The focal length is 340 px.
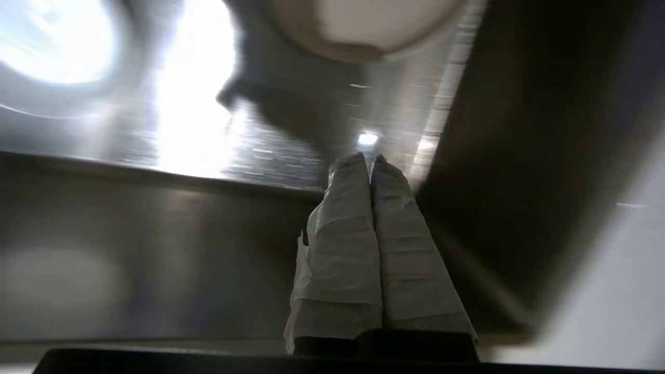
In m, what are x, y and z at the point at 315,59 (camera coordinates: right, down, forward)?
(-0.019, -0.130, 0.343)

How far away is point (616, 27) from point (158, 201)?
39.5cm

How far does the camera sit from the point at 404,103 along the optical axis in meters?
0.385

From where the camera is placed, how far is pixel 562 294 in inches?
10.06

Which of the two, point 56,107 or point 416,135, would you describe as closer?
point 56,107

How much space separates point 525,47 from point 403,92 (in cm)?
12.4

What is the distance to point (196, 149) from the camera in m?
0.346

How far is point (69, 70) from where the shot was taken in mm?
285

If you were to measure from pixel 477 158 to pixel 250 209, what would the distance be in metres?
0.239

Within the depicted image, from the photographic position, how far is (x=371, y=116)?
1.251 feet

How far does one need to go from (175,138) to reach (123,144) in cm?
4.7

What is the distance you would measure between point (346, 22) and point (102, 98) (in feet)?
0.776

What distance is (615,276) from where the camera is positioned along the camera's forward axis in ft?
0.835

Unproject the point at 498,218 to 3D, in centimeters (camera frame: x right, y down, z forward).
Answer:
(15.1, 2.9, 30.8)

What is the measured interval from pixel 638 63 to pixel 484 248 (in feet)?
0.594

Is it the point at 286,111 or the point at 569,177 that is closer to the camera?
the point at 569,177

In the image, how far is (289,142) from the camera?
370 mm

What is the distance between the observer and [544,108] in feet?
0.926

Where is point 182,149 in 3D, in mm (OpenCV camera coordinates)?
(-155, -38, 342)

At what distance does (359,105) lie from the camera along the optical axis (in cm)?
37.4
